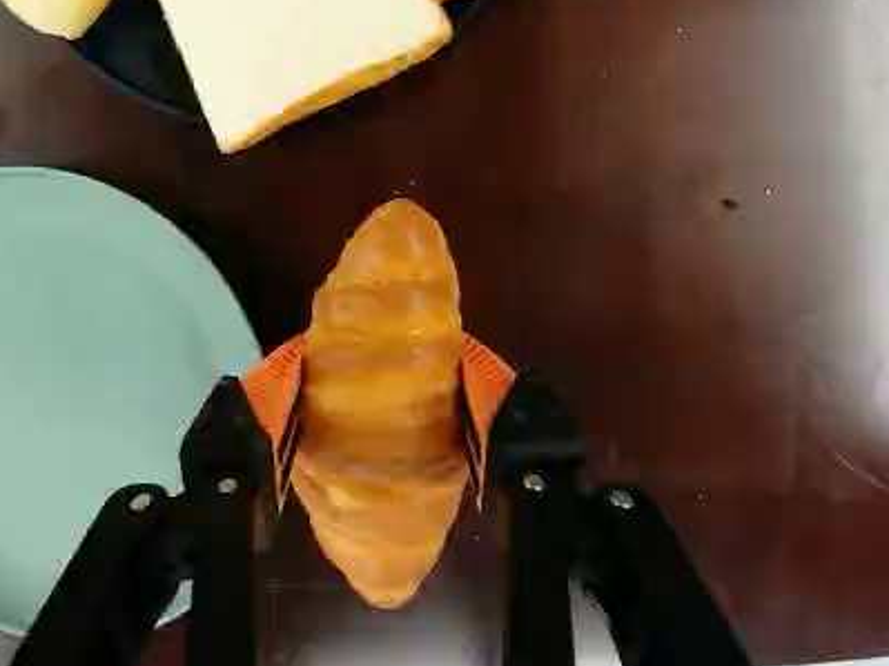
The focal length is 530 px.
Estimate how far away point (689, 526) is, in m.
0.265
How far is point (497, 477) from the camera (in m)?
0.129
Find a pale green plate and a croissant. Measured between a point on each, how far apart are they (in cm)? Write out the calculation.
Pale green plate: pixel (30, 337), depth ≈ 28.8 cm
Croissant: pixel (382, 473), depth ≈ 16.1 cm
Offset across the image ≈ 19.1 cm
Depth offset = 28.8 - 16.1 = 12.7 cm
Total distance = √(offset across the image² + depth offset²) = √(19.1² + 12.7²) = 22.9 cm
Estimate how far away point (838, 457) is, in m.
0.253
